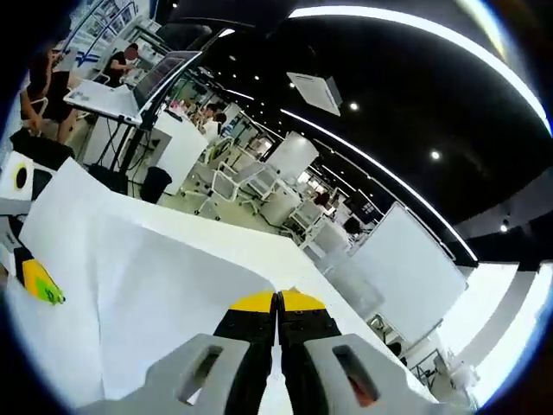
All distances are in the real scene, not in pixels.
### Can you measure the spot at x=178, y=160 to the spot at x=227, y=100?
About 12.2 feet

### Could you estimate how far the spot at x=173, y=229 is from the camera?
About 1.3 feet

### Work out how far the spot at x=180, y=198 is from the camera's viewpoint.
About 6.6 feet

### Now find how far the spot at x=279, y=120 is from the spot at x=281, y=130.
About 1.0 feet

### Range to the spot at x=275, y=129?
About 14.8 feet

